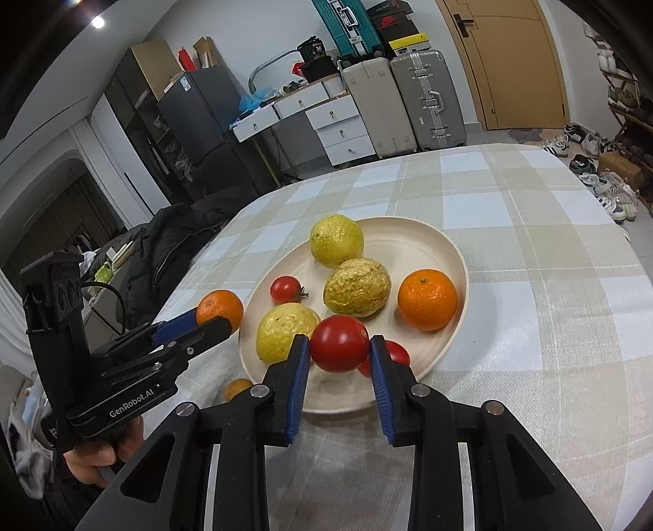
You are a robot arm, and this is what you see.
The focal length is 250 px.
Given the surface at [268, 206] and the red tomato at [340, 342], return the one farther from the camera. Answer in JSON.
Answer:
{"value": "surface at [268, 206]"}
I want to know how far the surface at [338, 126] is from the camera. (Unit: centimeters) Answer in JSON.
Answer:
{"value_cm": 148}
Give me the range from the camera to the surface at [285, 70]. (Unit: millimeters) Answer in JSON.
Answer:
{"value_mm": 1655}
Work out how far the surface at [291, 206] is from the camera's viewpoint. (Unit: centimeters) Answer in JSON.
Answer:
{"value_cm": 45}
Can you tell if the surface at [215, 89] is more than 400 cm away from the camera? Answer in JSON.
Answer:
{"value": false}
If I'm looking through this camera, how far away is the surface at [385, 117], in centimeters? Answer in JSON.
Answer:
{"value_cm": 133}
